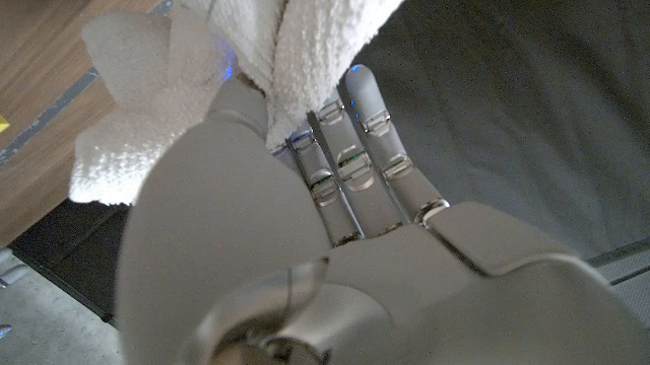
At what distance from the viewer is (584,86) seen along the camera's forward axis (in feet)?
1.531

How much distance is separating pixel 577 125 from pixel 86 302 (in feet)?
4.406

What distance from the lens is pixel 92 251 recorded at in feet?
2.074

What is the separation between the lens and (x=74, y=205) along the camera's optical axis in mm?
582

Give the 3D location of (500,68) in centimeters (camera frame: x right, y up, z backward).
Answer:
(38.2, 23.5, -48.0)

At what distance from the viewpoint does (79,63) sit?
223 millimetres

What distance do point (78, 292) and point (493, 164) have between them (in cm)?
116.2

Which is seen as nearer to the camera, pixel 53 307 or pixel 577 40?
pixel 577 40

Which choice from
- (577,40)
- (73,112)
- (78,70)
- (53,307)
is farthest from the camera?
(53,307)

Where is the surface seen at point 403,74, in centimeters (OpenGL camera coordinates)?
(17.9, 22.5, -48.5)

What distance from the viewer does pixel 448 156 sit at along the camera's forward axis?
0.497 metres

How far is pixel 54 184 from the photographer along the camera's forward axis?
1.465 feet

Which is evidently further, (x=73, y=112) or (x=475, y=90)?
(x=475, y=90)

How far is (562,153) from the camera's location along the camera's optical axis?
0.490 m

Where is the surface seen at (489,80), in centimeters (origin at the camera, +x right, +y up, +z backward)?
(36.0, 21.2, -48.2)

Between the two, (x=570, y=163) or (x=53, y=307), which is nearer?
(x=570, y=163)

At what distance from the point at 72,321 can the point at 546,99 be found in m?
1.340

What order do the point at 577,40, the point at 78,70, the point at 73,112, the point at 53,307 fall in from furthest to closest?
the point at 53,307 > the point at 577,40 > the point at 73,112 > the point at 78,70

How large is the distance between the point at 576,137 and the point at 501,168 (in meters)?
0.162

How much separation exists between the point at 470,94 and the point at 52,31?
620mm

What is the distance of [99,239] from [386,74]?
2.761 feet

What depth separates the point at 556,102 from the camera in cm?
47.8

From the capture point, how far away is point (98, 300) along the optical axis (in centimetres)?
69.0
